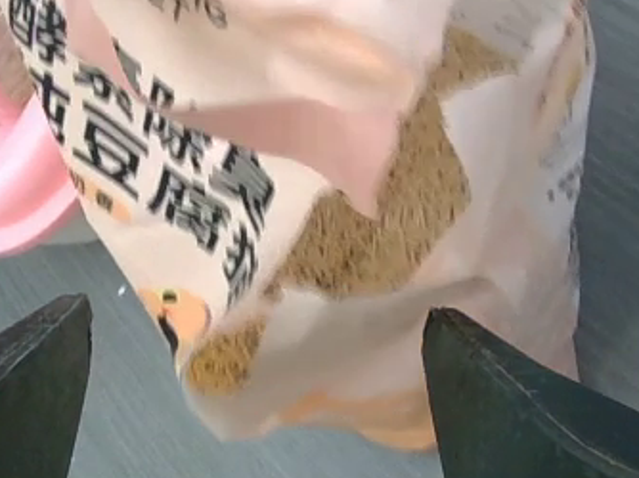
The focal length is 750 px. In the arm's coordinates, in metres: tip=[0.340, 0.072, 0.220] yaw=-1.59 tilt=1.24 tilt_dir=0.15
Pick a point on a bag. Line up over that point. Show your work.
Bag: at (310, 65)
Where the gripper would land: (474, 407)
Offset right in the image ≈ 0.018 m (as if seen from straight overhead; perspective puts the point's pixel left of the landing spot)
Offset up in the image ≈ 0.045 m
Image right, in the arm's axes = (cos(yaw), sin(yaw)) = (cos(-1.59), sin(-1.59)) = (-0.019, -1.000)
Image up, in the arm's axes = (-sin(yaw), cos(yaw)) = (1.000, -0.019)
Move = offset right · image right + offset up · image up = 0.018 · (-0.019, -1.000) + 0.045 · (1.000, -0.019) = (0.045, -0.019) m
New position = tip + move = (0.340, 0.072) + (0.045, -0.019) = (0.385, 0.053) m
Length of the move = √(0.045² + (-0.019)²) = 0.049 m
Already lined up (within 0.02 m)? 0.049 ≥ 0.02, so no
